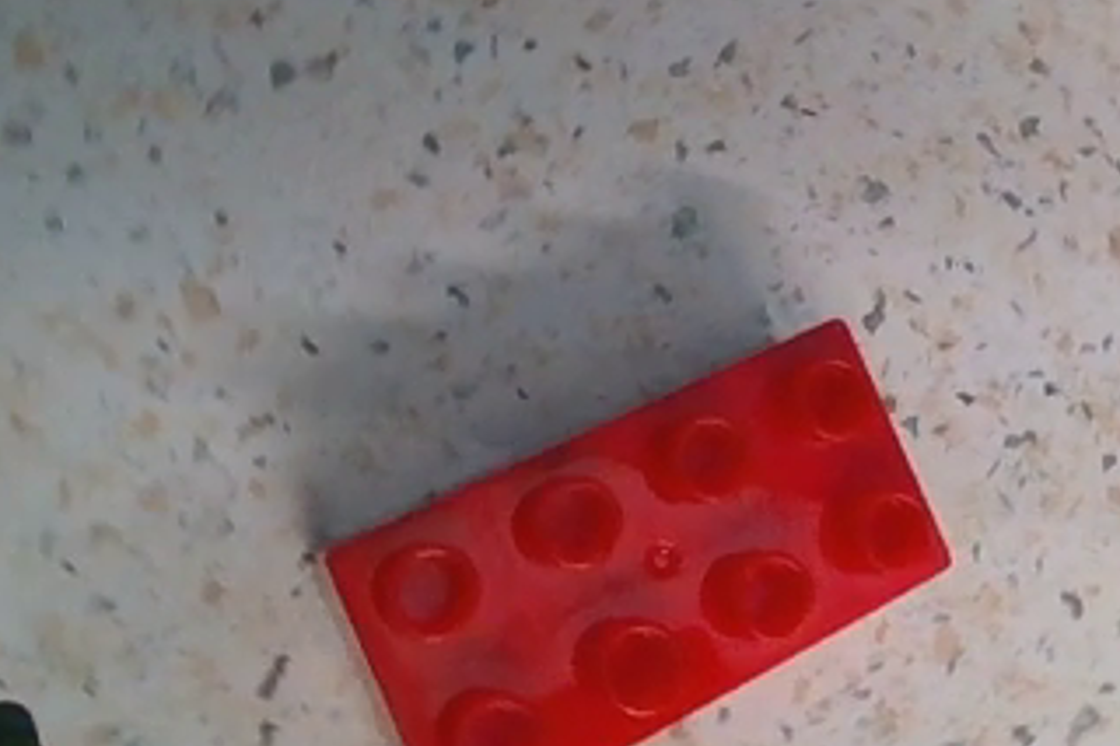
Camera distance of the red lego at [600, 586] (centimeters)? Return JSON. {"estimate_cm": 14.1}
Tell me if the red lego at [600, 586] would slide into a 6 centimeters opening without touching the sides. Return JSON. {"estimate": true}
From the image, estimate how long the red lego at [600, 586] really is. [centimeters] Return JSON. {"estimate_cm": 6.2}
